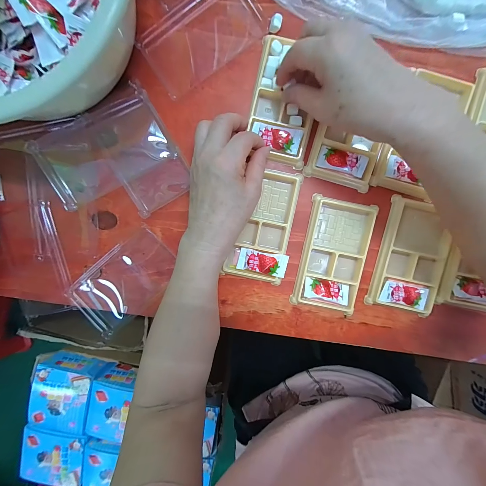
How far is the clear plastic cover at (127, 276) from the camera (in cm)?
29.1
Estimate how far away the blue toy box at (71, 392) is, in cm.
62.6
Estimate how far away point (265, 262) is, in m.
0.277
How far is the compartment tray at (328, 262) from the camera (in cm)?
28.0
